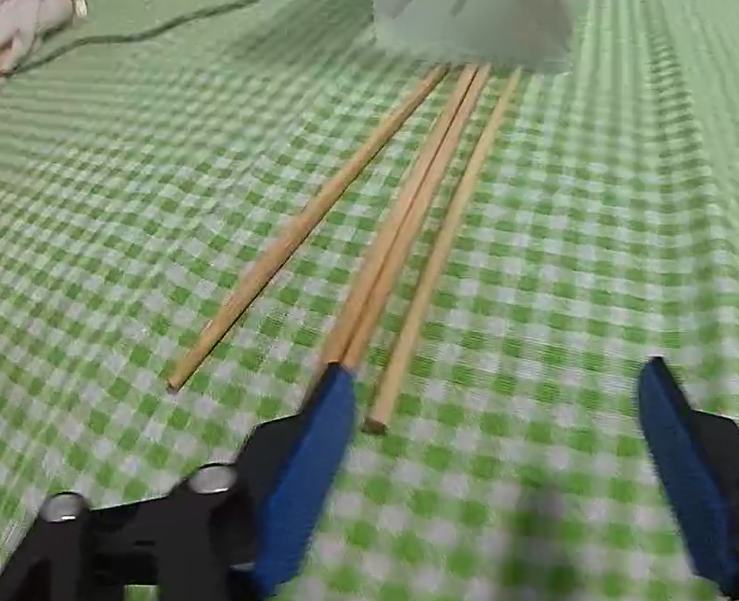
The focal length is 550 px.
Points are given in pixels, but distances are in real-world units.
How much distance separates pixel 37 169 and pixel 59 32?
268mm

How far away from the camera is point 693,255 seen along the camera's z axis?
0.607ft

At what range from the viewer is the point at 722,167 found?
0.216 meters

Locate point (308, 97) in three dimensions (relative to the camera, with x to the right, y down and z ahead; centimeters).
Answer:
(-3.7, -11.0, 29.2)

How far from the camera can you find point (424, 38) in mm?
310

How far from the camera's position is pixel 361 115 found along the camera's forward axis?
27.4cm

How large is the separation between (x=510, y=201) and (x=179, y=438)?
0.512 ft

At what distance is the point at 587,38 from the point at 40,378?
379 millimetres

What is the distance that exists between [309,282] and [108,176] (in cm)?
14.0

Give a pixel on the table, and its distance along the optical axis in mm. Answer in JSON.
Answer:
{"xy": [726, 215], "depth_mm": 191}

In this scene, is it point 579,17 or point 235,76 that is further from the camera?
point 235,76

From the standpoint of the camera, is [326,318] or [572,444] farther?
[326,318]

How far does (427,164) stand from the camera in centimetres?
23.6

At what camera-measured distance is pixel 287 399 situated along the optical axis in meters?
0.170

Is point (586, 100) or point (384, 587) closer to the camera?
point (384, 587)

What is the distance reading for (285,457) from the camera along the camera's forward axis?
0.291 feet

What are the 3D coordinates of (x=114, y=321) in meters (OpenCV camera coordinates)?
(-0.098, 0.011, 0.195)

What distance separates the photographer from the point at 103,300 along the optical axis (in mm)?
203
